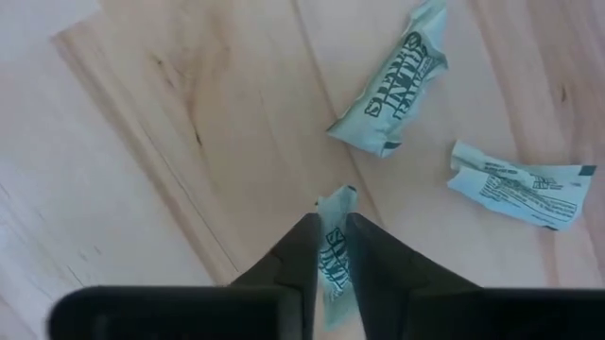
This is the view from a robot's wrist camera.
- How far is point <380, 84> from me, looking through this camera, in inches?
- It's 4.0 in away.
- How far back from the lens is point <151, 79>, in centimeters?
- It's 10.5 cm away.
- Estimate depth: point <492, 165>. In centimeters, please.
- 11.3 cm, roughly.
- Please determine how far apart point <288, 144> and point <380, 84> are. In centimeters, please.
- ~3.8 cm
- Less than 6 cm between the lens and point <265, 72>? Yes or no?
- no
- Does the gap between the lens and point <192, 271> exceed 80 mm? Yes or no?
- yes
